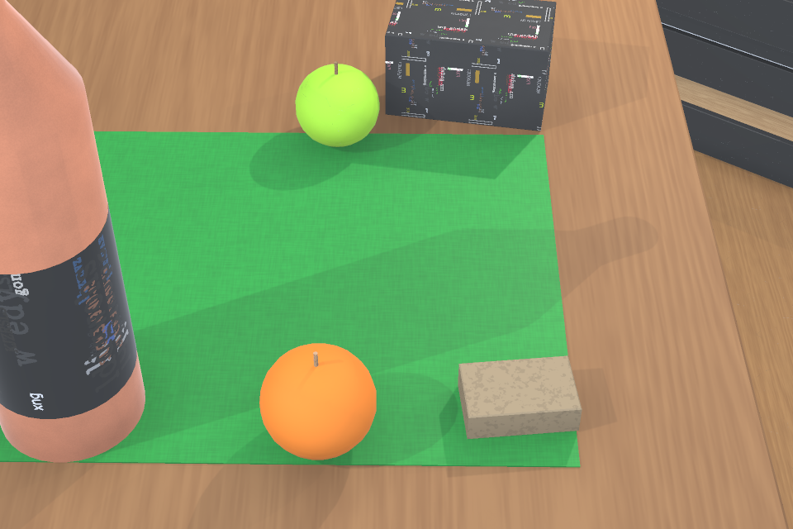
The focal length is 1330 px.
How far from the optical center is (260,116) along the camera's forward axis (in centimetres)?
102.6

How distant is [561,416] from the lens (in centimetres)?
79.1

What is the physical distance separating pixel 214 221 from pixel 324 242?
8.1 cm

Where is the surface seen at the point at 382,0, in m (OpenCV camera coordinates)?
(-0.012, -0.227, 1.143)

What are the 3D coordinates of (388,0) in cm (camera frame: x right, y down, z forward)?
(-0.7, -22.7, 114.3)

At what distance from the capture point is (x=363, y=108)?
96.5 cm

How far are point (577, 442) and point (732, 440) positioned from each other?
0.093 metres

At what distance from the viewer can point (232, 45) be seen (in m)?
1.094

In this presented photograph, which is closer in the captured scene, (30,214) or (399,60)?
(30,214)

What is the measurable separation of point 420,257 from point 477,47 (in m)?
0.169

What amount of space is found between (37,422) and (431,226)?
31.1 centimetres

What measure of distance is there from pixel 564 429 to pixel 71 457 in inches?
11.54

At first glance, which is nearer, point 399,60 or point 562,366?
point 562,366

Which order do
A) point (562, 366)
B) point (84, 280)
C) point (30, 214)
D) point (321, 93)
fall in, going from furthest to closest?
point (321, 93), point (562, 366), point (84, 280), point (30, 214)

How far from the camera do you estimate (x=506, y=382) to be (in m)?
0.803

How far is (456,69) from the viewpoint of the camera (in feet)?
3.237

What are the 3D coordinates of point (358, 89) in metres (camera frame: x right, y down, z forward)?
(-0.028, -0.126, 0.963)

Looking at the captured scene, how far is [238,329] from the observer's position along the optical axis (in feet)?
2.832

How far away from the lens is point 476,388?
2.624 ft

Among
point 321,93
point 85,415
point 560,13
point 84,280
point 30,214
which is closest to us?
point 30,214

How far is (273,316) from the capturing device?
872mm

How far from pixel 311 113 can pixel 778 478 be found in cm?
109.8

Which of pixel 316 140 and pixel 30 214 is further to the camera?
pixel 316 140
